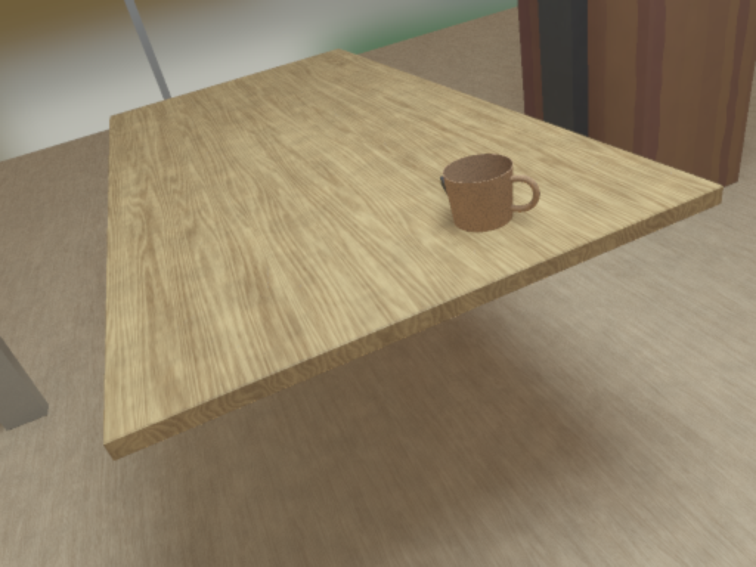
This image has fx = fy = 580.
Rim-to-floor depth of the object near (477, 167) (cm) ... 7.8
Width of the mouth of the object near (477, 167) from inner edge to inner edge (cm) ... 9.7
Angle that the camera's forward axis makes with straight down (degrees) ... 58
